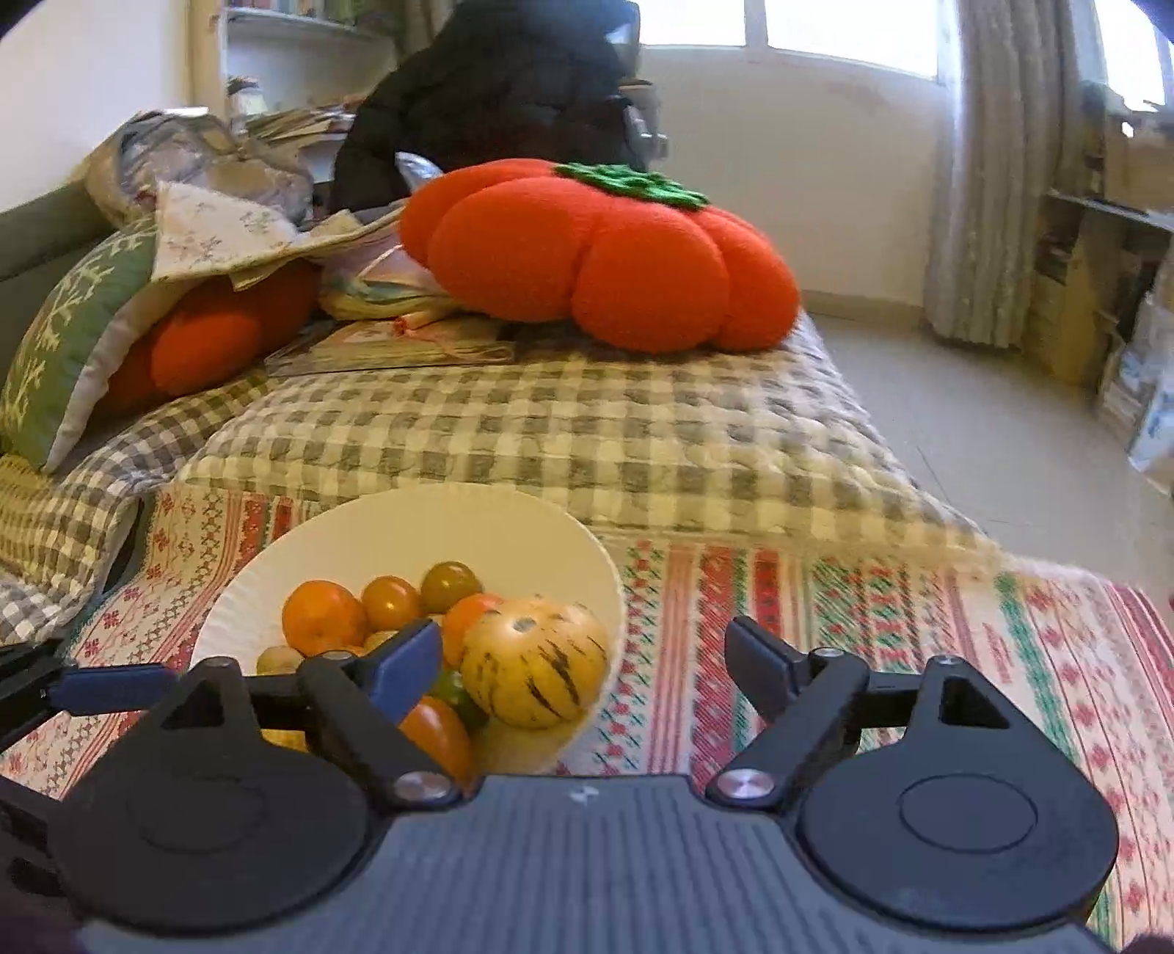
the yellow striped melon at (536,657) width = 50 mm.
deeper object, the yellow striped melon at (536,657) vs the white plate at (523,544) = The white plate.
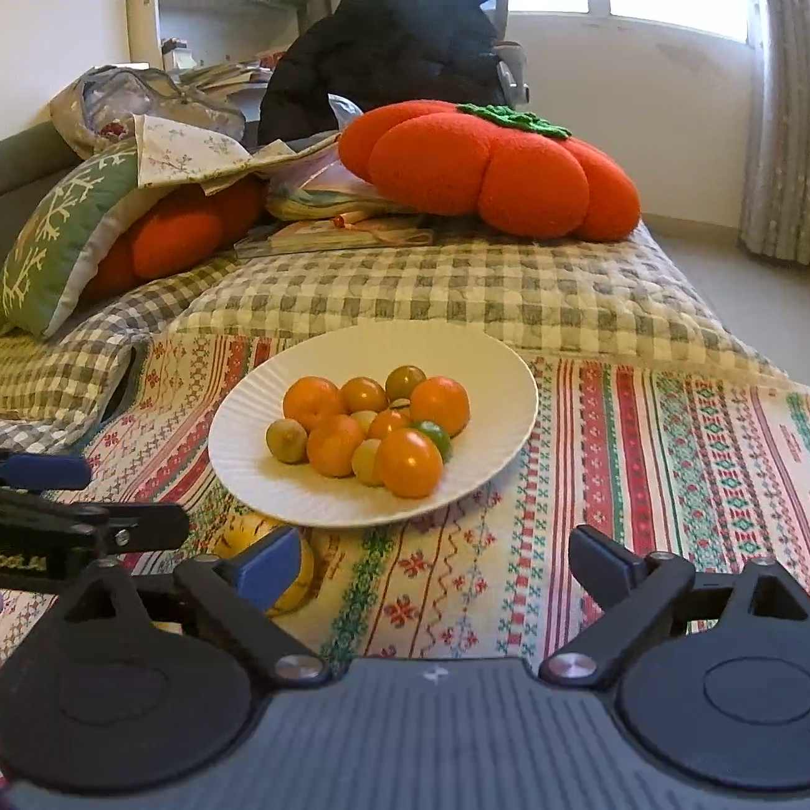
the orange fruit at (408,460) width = 36 mm.
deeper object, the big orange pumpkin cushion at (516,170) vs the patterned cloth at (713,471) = The big orange pumpkin cushion.
